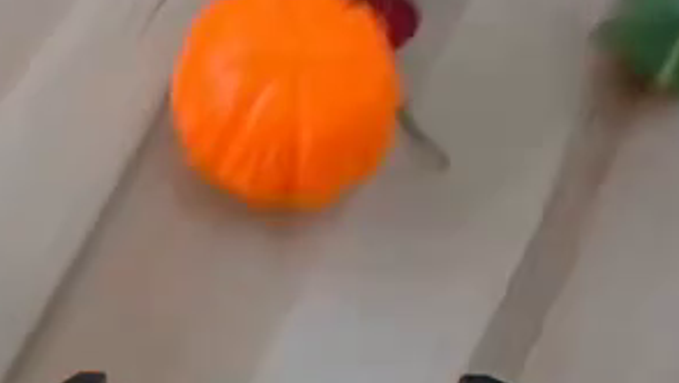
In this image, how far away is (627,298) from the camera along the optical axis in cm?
20.4

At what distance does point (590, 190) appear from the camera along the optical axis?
0.211m

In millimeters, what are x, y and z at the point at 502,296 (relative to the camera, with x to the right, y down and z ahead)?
(40, 27, 196)

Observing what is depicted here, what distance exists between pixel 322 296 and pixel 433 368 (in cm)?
3.2

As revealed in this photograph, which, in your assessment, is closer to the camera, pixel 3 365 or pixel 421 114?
pixel 3 365

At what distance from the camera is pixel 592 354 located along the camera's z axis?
197mm

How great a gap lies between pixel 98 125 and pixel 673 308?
0.507 ft

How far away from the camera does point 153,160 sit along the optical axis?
0.183m

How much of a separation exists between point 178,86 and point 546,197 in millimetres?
101

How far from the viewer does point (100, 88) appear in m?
0.185

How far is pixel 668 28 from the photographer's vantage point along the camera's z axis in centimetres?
20.4

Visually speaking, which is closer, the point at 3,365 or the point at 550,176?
the point at 3,365

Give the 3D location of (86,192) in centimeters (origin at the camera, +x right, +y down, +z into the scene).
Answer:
(-6.2, 0.0, 17.6)

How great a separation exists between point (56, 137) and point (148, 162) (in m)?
0.024

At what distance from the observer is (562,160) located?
8.32 inches

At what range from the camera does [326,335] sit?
18.1 cm

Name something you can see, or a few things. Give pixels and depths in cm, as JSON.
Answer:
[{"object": "orange fruit", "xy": [285, 91], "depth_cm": 15.7}]
